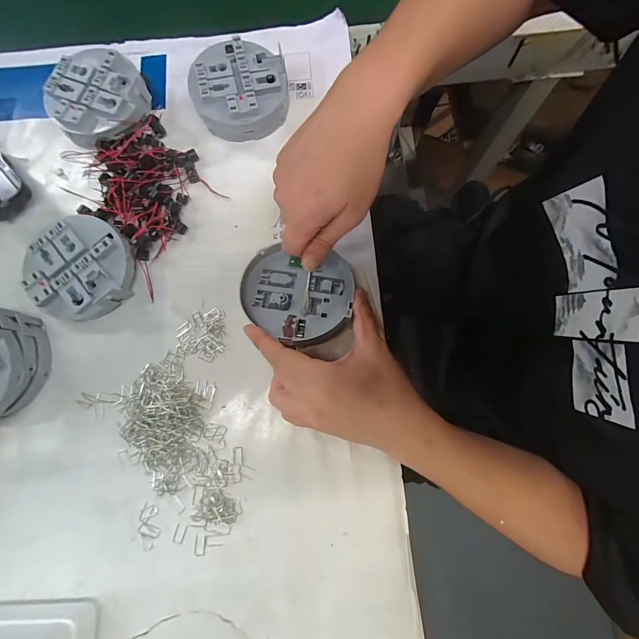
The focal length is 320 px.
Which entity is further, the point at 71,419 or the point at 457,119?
the point at 457,119

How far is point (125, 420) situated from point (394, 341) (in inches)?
11.86

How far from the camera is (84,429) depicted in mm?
305

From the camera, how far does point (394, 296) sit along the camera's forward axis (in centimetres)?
41.2

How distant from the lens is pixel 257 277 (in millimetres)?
314

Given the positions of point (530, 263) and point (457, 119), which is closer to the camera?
point (530, 263)

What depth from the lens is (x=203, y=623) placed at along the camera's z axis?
26.5 cm

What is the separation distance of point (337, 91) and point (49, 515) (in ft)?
1.403

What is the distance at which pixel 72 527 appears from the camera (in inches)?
11.28

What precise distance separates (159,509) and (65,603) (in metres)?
0.097

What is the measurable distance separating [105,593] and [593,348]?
1.438 feet

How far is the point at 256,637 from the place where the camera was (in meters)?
0.263

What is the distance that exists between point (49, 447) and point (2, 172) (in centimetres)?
29.5

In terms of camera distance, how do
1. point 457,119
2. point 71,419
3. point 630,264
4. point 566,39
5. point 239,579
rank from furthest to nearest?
1. point 457,119
2. point 566,39
3. point 71,419
4. point 239,579
5. point 630,264

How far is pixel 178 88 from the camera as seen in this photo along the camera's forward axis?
1.258ft

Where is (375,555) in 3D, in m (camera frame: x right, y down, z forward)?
(0.047, 0.200, 0.274)

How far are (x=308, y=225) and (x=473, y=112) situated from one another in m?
0.586

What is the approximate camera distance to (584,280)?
0.850 feet

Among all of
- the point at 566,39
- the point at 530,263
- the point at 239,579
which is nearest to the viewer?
the point at 239,579

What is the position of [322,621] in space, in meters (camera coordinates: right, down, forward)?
(0.003, 0.245, 0.263)

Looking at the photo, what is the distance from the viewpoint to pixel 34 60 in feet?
1.307

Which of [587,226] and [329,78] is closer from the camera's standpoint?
[587,226]

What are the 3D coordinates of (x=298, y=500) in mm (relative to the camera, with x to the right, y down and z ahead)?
(-19, 160, 286)
